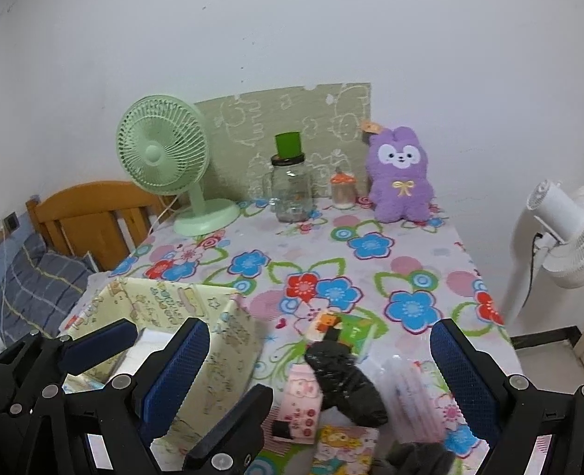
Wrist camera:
[request] Give me the depth of the pink packet @ (x=298, y=409). Use a full sentence.
[reply] From where the picture was taken, the pink packet @ (x=298, y=409) is about 9.8 inches away.
[request] Could you estimate how far the green packet @ (x=357, y=333) is from the camera? Use a full sentence.
[reply] From the viewpoint of this photo, the green packet @ (x=357, y=333) is 12.0 inches away.
[request] 42 inches — is the purple plush rabbit @ (x=397, y=178) closer than that to the camera? Return a boolean.
[reply] true
[request] Looking at this photo, what's the depth of the yellow cartoon packet @ (x=342, y=458)? Use a full sentence.
[reply] The estimated depth of the yellow cartoon packet @ (x=342, y=458) from the camera is 7.2 inches.
[request] What's the depth to the spot at pixel (x=224, y=72)? Use a full sentence.
[reply] The spot at pixel (x=224, y=72) lies at roughly 24.3 inches from the camera.
[request] Depth estimate for the spot at pixel (x=340, y=421), please. Use a full sentence.
[reply] Seen from the camera, the spot at pixel (x=340, y=421) lies at a depth of 9.3 inches.
[request] From where this photo was taken, how far away is the spot at pixel (x=394, y=40)? Use a full sentence.
[reply] Looking through the camera, the spot at pixel (x=394, y=40) is about 19.9 inches away.
